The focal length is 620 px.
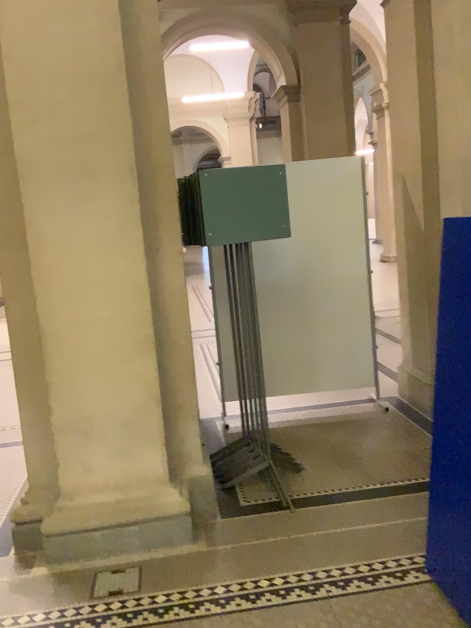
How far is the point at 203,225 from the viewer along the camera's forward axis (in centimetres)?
332

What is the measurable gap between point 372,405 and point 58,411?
106 inches

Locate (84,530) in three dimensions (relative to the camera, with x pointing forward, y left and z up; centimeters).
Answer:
(296, 72, -103)

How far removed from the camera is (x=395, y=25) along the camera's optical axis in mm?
4470

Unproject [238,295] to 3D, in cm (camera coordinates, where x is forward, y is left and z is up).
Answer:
(354, -2, 11)

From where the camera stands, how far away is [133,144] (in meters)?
2.88

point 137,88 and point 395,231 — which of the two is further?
point 395,231

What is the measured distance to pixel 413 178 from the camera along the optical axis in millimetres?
4486

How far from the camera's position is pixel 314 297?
479cm

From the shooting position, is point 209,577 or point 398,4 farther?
point 398,4

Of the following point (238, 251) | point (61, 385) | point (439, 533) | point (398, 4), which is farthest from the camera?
point (398, 4)

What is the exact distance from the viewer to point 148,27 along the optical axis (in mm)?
2893

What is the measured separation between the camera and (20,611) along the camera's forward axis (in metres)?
2.58

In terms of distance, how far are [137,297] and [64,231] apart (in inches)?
17.8

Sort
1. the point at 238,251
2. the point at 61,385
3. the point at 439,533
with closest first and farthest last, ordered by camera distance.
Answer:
the point at 439,533 → the point at 61,385 → the point at 238,251

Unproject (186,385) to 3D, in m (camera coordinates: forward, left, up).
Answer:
(3.21, 0.25, -0.37)

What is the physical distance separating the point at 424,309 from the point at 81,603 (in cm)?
299

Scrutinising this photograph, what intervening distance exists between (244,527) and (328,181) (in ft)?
8.80

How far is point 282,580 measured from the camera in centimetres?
265

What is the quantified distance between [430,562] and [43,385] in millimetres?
1903

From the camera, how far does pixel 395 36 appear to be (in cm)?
451

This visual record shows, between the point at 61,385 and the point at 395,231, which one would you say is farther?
the point at 395,231

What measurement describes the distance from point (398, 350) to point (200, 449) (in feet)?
6.33
